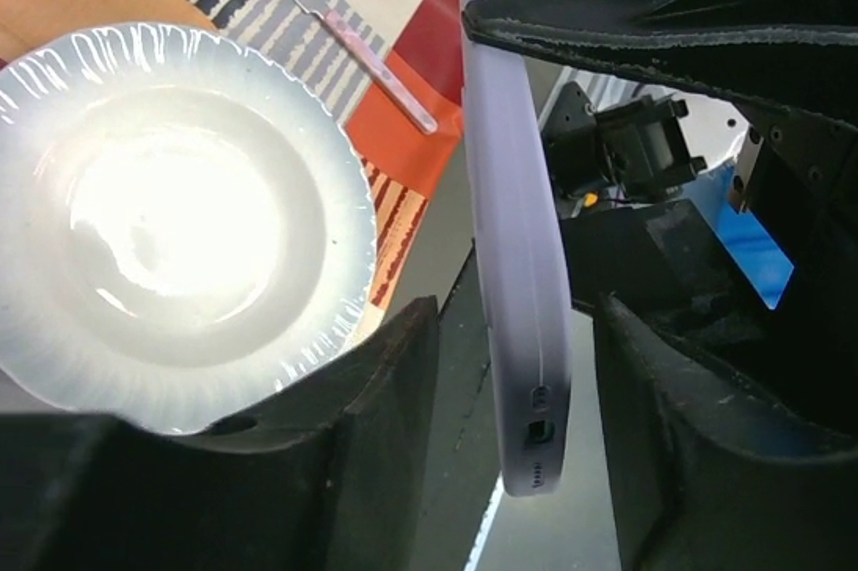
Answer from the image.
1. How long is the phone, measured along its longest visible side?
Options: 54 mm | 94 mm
94 mm
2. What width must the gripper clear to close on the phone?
14 mm
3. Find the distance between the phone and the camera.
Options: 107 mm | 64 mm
107 mm
